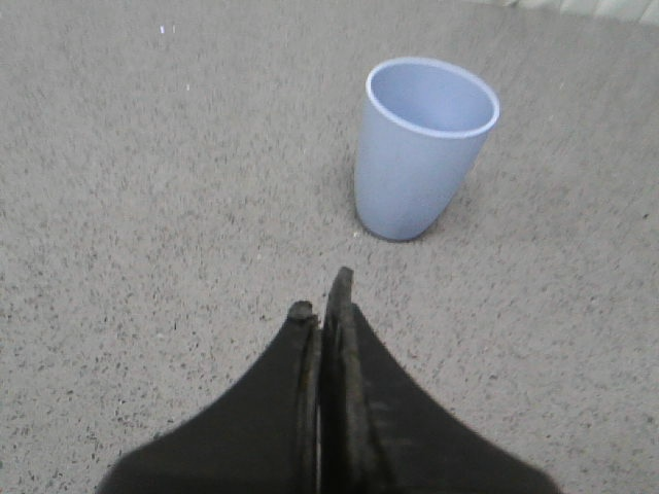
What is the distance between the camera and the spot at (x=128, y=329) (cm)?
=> around 28.1 centimeters
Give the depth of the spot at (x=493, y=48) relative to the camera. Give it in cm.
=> around 57.6 centimeters
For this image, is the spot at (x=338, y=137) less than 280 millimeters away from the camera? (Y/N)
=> N
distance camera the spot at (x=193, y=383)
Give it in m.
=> around 0.265 meters
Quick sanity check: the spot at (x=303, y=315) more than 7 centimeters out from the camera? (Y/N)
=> Y
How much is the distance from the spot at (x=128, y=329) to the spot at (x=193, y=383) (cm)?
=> around 5.0 centimeters
